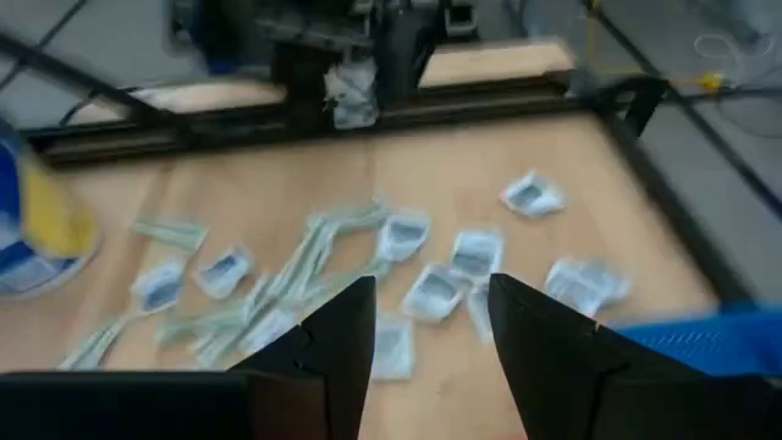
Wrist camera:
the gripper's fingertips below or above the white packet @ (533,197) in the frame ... below
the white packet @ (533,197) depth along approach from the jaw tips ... 0.303 meters
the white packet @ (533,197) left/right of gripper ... right
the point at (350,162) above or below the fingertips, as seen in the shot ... above
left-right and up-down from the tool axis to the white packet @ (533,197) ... 0.137 meters right, 0.066 meters down
